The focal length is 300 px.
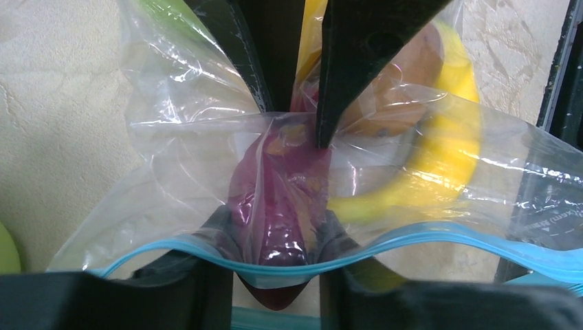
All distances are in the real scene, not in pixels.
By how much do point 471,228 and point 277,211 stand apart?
13.6cm

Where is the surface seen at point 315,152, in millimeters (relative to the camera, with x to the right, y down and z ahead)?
(8, -5, 117)

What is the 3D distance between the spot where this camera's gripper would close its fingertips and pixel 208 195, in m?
0.046

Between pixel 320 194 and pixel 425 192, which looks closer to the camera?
pixel 320 194

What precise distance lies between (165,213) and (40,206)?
2.73 inches

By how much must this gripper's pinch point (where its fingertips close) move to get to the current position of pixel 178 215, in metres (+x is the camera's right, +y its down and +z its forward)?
(-0.057, 0.003, 0.015)

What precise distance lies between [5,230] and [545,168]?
31.4 centimetres

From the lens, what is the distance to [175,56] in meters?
0.195

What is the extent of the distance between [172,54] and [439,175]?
0.615ft

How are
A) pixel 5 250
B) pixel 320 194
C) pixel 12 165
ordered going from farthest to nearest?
pixel 12 165 → pixel 5 250 → pixel 320 194

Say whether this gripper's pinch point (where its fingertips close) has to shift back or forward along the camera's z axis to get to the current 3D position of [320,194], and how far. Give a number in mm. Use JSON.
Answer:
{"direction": "back", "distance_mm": 37}

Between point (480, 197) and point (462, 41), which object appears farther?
point (462, 41)

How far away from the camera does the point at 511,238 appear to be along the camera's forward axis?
178 mm

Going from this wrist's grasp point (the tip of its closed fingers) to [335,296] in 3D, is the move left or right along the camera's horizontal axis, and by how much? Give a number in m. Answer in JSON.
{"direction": "right", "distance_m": 0.017}

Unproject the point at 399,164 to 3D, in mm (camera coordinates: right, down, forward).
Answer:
(63, -1, 180)

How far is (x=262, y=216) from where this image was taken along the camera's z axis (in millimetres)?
99

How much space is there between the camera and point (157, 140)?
0.179m

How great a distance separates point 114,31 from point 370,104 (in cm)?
18.0

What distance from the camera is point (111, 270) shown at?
14.2 centimetres

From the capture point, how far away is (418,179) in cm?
17.7

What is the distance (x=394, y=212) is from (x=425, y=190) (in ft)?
0.085

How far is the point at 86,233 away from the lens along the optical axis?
0.161 metres

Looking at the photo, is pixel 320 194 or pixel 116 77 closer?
pixel 320 194

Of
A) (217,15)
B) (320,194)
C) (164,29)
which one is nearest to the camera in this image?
(217,15)

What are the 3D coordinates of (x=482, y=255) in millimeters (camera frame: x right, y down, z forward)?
(116, 55, 181)

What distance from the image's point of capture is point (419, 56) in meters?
0.192

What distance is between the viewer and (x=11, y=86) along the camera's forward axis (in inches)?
7.18
